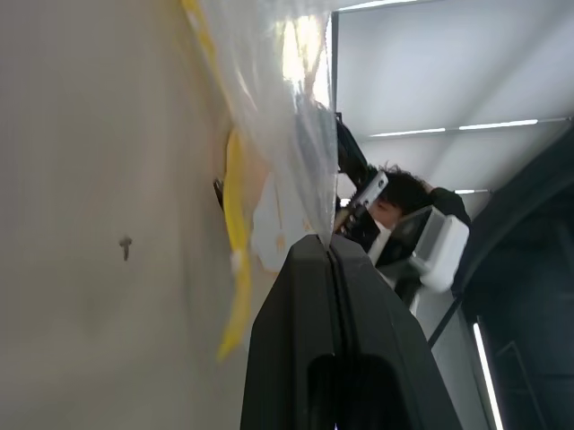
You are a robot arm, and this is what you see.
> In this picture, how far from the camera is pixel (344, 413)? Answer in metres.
Somewhere near 0.064 m.
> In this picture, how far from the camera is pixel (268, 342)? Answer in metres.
Somewhere near 0.063 m.
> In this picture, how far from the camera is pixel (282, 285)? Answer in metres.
Somewhere near 0.076 m.
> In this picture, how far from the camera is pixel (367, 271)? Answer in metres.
Somewhere near 0.076 m.
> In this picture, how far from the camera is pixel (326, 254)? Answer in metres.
Somewhere near 0.083 m.
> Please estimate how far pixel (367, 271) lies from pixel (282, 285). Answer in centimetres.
approx 1.8 cm
